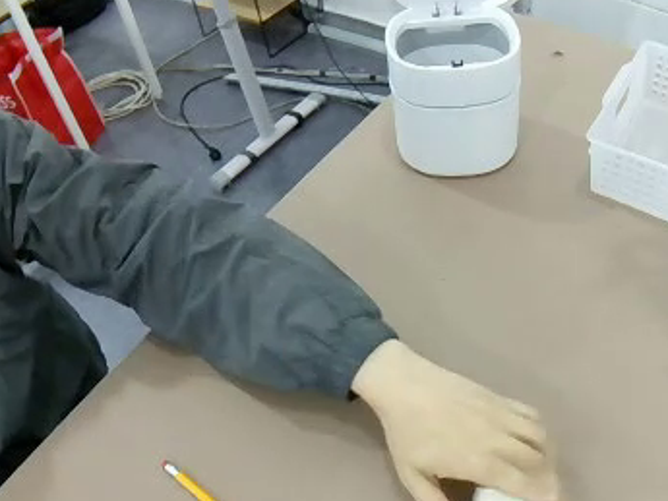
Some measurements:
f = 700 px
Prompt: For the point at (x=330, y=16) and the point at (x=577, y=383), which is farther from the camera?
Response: Farther: the point at (x=330, y=16)

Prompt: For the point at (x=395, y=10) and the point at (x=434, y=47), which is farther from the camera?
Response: Farther: the point at (x=395, y=10)

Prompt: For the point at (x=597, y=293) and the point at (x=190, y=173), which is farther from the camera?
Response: Farther: the point at (x=190, y=173)

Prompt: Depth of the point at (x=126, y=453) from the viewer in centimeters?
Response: It's roughly 56.9 centimetres from the lens.

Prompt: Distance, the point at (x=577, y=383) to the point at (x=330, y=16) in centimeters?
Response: It comes to 242.7 centimetres.

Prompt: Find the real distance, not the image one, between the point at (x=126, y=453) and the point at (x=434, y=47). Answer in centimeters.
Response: It's about 52.5 centimetres.

